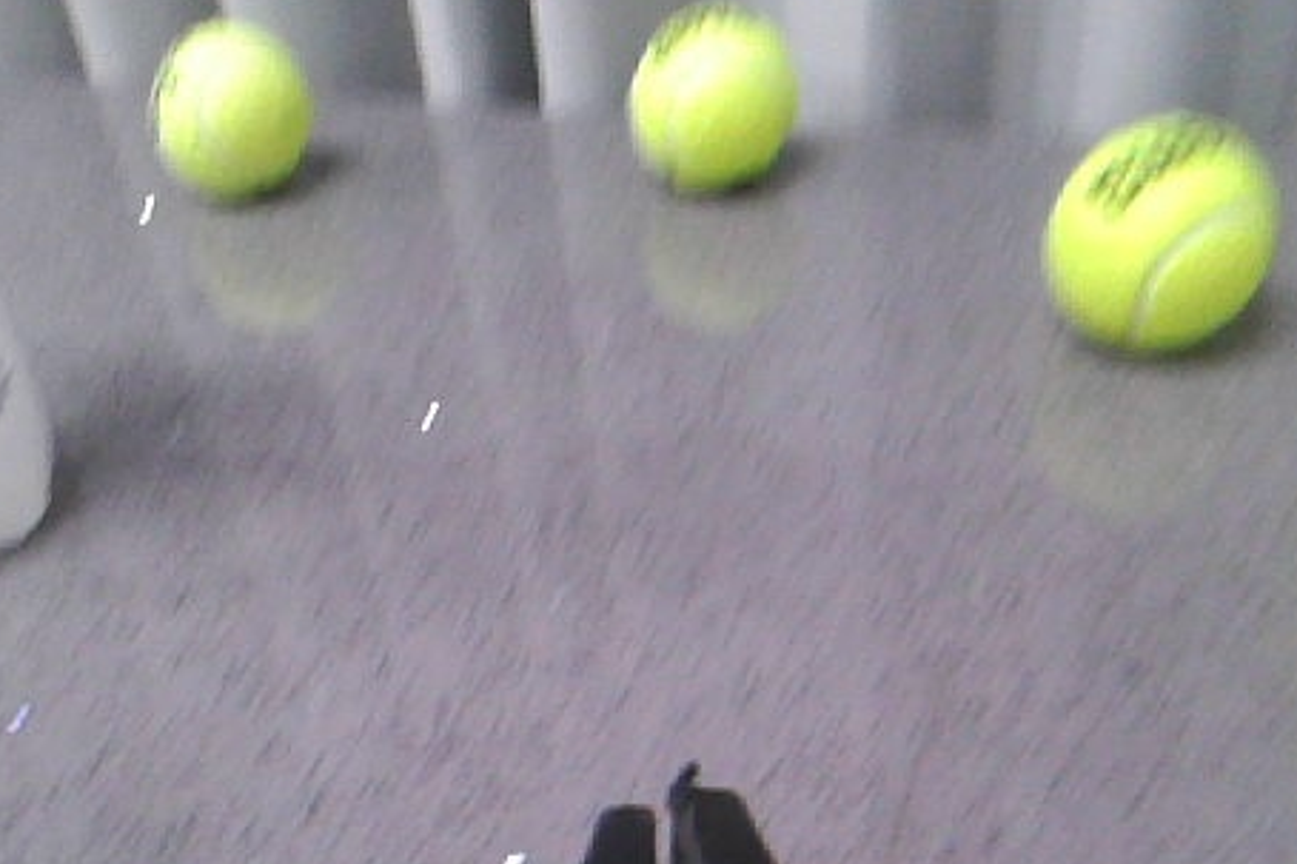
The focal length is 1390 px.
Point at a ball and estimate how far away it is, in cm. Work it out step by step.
Location: (1158, 246)
Opposite edges: (1086, 156), (1239, 310)
Size in the image = √((1239 - 1086)² + (310 - 156)²) = 217 px
Physical size ≈ 6.5 cm
Depth = focal length · physical size / size in the image = 1390 · 6.5 / 217 = 41.6 cm
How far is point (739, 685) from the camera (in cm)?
34.0
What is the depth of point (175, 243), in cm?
60.6
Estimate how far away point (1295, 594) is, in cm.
34.6
